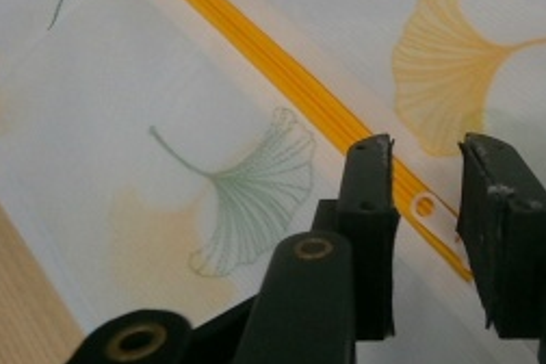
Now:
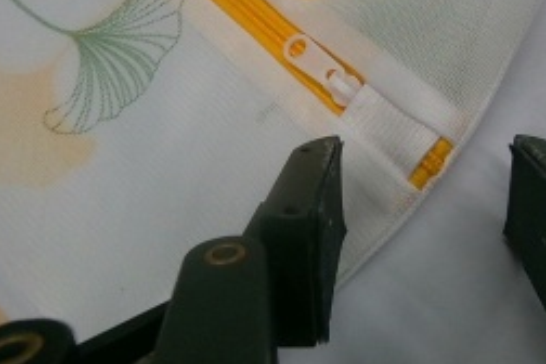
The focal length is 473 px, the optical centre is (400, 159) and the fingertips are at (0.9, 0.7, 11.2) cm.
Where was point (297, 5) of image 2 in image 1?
[424, 161]
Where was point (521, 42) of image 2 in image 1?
out of view
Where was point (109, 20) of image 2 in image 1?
[244, 165]
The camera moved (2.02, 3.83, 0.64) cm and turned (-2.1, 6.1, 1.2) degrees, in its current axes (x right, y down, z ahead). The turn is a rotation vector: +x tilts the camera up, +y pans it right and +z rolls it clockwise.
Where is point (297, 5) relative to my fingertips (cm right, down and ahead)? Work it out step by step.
Match in image 1: (424, 161)
Lens distortion: small
Corrected for the turn = (424, 161) rotated by (2.1, -6.1, -1.2) degrees = (373, 144)
Shift in y = 144 - 5 = 139 px
Pixels from centre = 144 - 159 = -15 px
Depth = (focal length · move down - pixels from centre · move ahead) / shift = (473 · 3.83 - (-15) · 0.64) / 139 = (1811.59 - (-9.6)) / 139 = 1821.19 / 139 = 13.1 cm
Right of the camera = (x - centre x) · depth / focal length = (297 - 400) · 13.1 / 473 = -2.9 cm
Down from the camera = (y - centre y) · depth / focal length = (5 - 159) · 13.1 / 473 = -4.3 cm
Offset = (right, down, depth) - fingertips = (-2.9, -4.3, 13.1) - (0.9, 0.7, 11.2) = (-3.8, -5.0, 1.9) cm
Is that point where the fingertips would close? no
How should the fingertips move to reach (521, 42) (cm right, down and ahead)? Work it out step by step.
Match in image 1: out of view, so can't triangulate
Estimated depth ≈ 11.9 cm
Right of the camera = (x - centre x) · depth / focal length = (521 - 400) · 11.9 / 473 = 3.0 cm
Down from the camera = (y - centre y) · depth / focal length = (42 - 159) · 11.9 / 473 = -2.9 cm
Offset = (right, down, depth) - fingertips = (3.0, -2.9, 11.9) - (0.9, 0.7, 11.2) = (2.1, -3.6, 0.7) cm
Is that point where the fingertips would close? no
